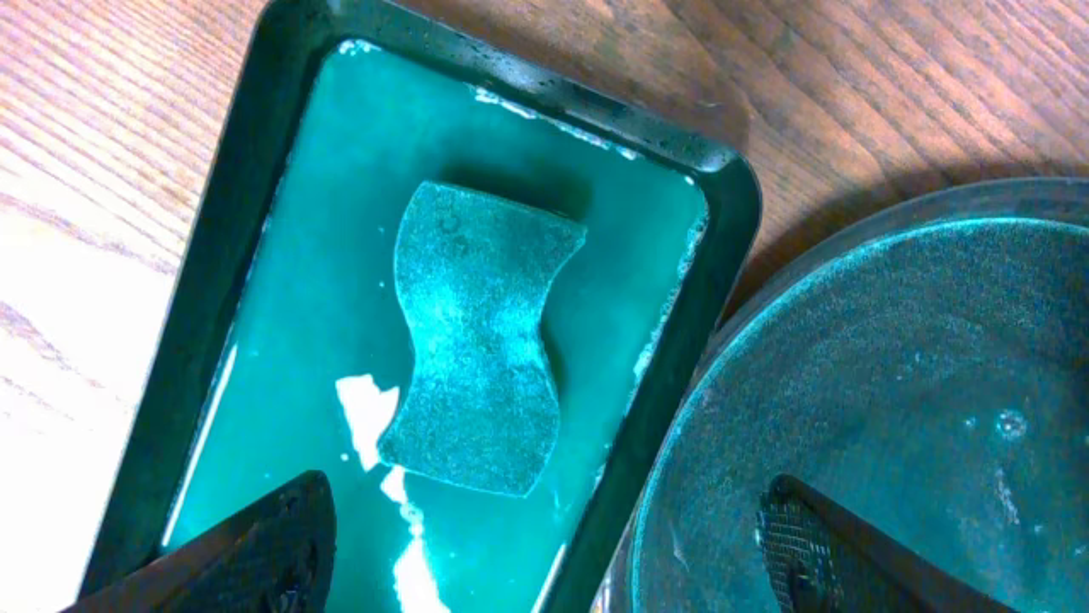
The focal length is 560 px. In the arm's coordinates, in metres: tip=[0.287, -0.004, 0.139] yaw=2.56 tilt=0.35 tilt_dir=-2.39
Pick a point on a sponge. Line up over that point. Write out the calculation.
Sponge: pixel (485, 247)
Spot straight below the gripper: (519, 354)
Gap right in the image ≈ -0.013 m
Gap up in the image ≈ 0.042 m
Image right, in the arm's axes = (cos(yaw), sin(yaw)) = (cos(2.56), sin(2.56)) = (-0.836, 0.549)
Image up, in the arm's axes = (-sin(yaw), cos(yaw)) = (-0.549, -0.836)
Move = gap right · image right + gap up · image up = -0.013 · (-0.836, 0.549) + 0.042 · (-0.549, -0.836) = (-0.012, -0.042) m
New position = tip + move = (0.287, -0.004) + (-0.012, -0.042) = (0.275, -0.046) m
Distance to move = √((-0.012)² + (-0.042)²) = 0.044 m
Lined up already (within 0.02 m)? 0.044 ≥ 0.02, so no
